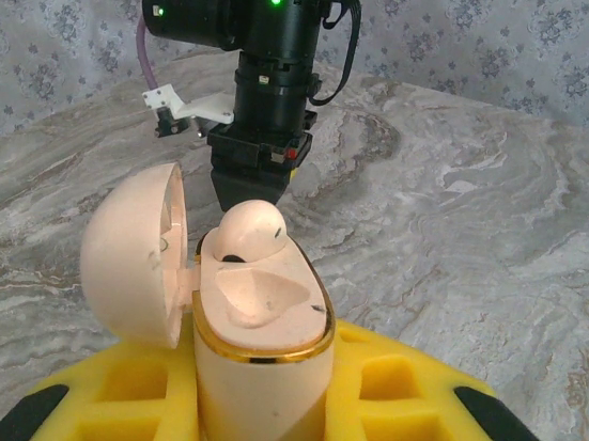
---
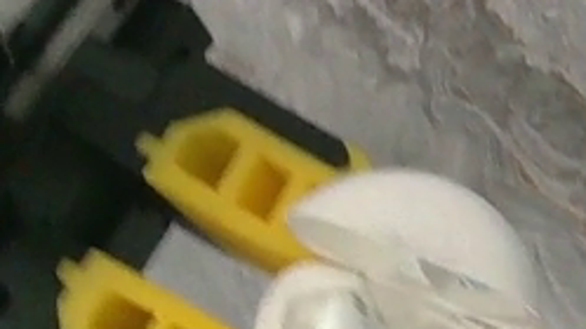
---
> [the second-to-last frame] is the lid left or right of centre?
Left
